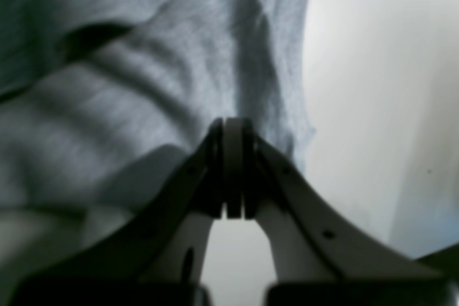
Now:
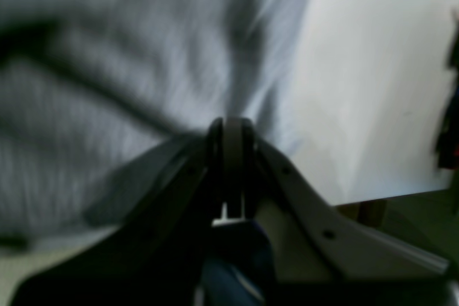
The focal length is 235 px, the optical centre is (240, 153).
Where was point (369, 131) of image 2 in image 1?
[386, 198]
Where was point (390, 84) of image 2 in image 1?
[404, 149]
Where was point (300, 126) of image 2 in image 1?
hidden
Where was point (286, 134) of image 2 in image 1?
hidden
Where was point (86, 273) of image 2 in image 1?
on the gripper
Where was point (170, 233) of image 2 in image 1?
on the gripper
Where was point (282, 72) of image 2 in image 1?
hidden
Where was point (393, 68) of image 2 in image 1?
[405, 134]
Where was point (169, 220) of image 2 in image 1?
on the gripper
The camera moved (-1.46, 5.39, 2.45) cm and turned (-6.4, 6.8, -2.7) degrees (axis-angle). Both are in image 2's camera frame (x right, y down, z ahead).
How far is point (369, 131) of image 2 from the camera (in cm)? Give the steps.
Same point in image 1: (386, 198)
Lens distortion: small
Corrected for the turn = (386, 198) rotated by (6.4, -6.8, 2.7) degrees = (346, 175)
Shift in y = 175 - 131 = 44 px
Pixels from centre = 175 - 153 = 22 px
Depth = (focal length * move down - pixels from centre * move ahead) / shift = (235 * 5.39 - 22 * 2.45) / 44 = (1266.65 - 53.9) / 44 = 1212.75 / 44 = 27.6 cm
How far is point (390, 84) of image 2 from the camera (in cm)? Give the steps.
Same point in image 1: (404, 149)
Lens distortion: small
Corrected for the turn = (404, 149) rotated by (6.4, -6.8, 2.7) degrees = (367, 130)
Shift in y = 130 - 84 = 46 px
Pixels from centre = 130 - 153 = -23 px
Depth = (focal length * move down - pixels from centre * move ahead) / shift = (235 * 5.39 - (-23) * 2.45) / 46 = (1266.65 - (-56.35)) / 46 = 1323 / 46 = 28.8 cm
